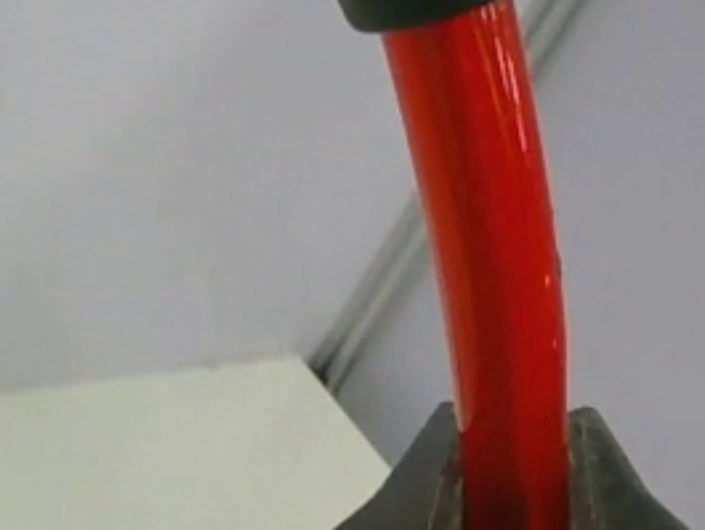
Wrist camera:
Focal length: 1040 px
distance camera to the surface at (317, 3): 71 cm.
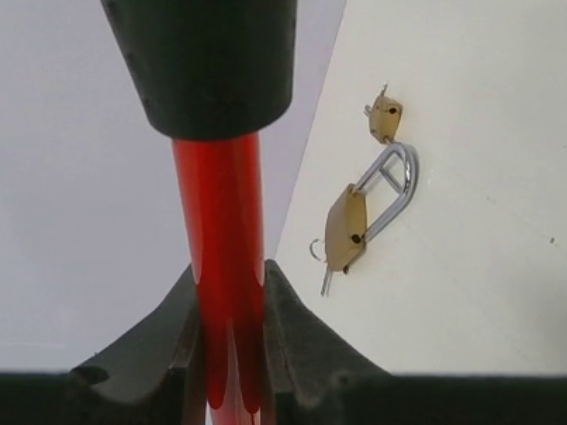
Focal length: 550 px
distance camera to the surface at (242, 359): 11 cm.
